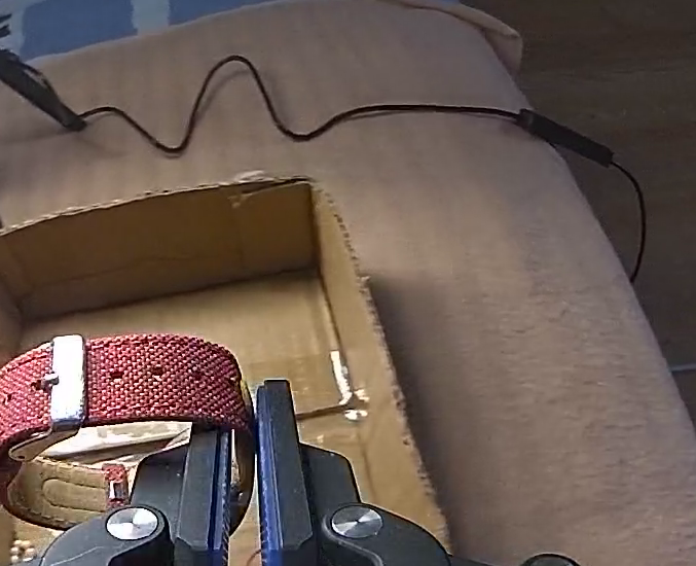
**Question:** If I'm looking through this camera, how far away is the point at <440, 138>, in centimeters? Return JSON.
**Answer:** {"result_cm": 37}

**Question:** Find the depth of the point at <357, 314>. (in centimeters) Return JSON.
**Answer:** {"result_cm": 24}

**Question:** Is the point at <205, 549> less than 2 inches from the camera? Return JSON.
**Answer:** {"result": false}

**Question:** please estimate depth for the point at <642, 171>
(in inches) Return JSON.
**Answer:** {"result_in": 31}

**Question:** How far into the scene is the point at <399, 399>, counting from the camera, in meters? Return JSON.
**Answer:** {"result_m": 0.21}

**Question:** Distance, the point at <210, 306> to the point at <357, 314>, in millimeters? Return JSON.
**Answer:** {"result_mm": 89}

